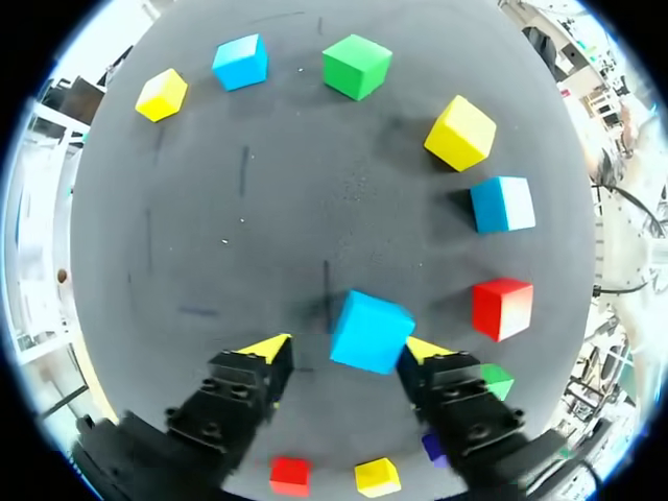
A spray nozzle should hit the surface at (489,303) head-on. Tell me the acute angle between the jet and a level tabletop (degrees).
Approximately 0 deg.

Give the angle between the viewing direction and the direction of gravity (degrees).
Approximately 1 deg.

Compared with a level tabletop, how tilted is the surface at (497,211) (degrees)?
Approximately 90 deg.

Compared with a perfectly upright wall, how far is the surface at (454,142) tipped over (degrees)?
Approximately 2 deg.

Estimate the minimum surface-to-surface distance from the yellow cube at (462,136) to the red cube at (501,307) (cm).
Approximately 7.0 centimeters.

